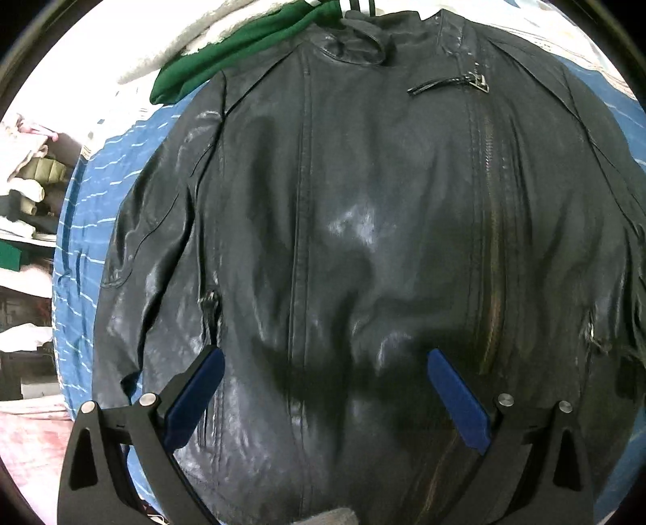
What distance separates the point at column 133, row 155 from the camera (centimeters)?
33.3 cm
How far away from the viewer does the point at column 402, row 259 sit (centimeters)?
14.7 cm
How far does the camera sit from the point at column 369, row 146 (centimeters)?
16.7 cm
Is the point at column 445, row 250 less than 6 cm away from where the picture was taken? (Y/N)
N
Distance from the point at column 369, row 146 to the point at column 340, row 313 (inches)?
4.8 in
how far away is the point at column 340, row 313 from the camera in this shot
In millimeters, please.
153 mm
